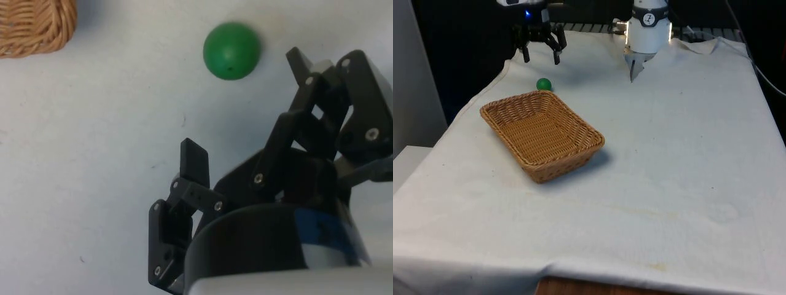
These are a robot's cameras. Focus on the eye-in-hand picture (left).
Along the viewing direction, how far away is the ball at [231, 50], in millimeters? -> It's roughly 276 millimeters from the lens.
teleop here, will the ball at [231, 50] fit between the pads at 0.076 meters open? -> Yes.
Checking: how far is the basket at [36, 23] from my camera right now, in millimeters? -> The depth is 252 millimeters.
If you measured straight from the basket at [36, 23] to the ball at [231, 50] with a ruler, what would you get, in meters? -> Around 0.135 meters, point to point.
